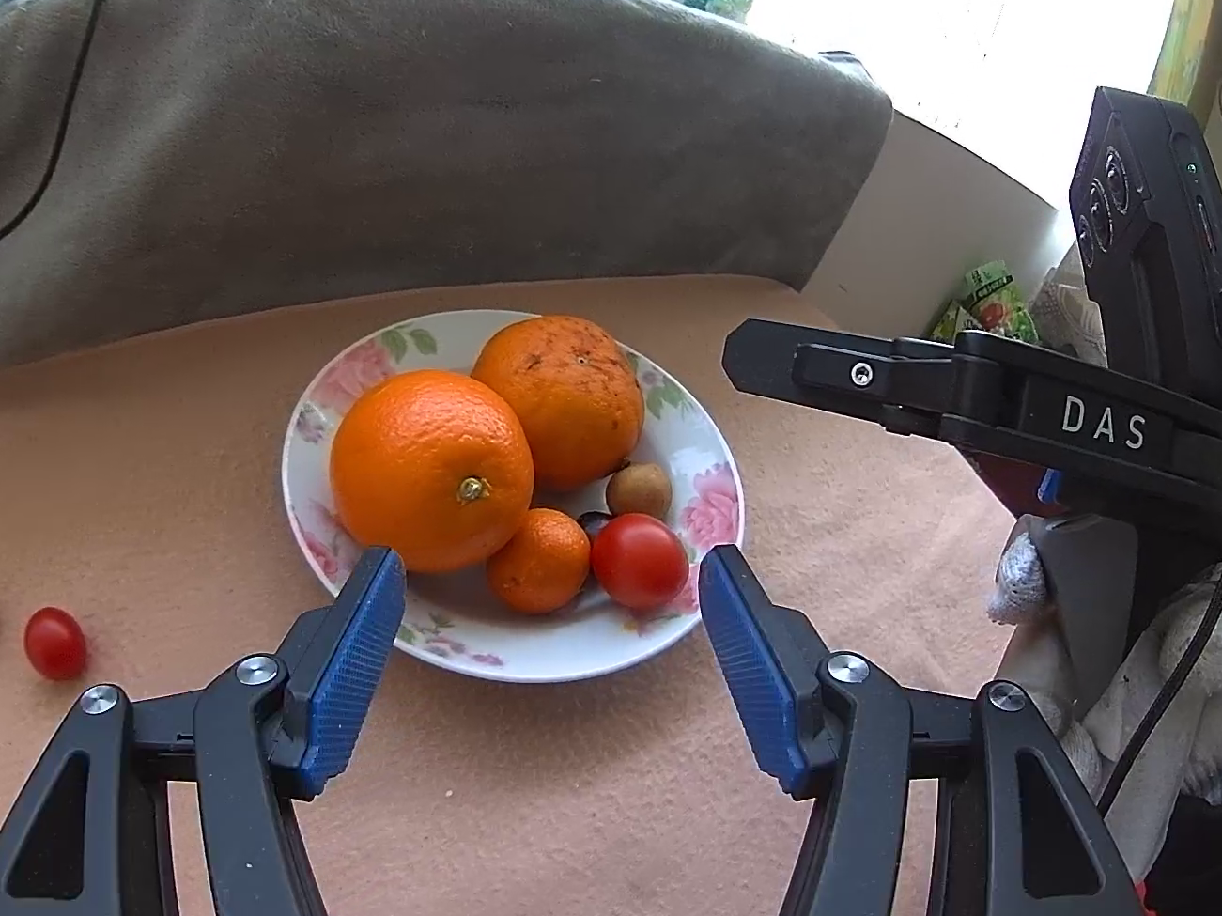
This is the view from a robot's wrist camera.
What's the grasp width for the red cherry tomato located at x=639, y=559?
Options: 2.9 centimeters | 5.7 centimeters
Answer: 2.9 centimeters
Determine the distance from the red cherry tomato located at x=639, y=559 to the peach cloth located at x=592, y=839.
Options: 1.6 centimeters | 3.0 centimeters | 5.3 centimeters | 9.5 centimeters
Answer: 9.5 centimeters
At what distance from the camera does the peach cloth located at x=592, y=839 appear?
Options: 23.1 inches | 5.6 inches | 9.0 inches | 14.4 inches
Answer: 5.6 inches
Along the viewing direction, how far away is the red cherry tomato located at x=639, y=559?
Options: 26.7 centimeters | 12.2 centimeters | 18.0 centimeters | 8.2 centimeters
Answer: 18.0 centimeters
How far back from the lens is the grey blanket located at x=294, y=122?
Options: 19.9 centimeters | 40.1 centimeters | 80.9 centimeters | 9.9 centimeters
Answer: 19.9 centimeters
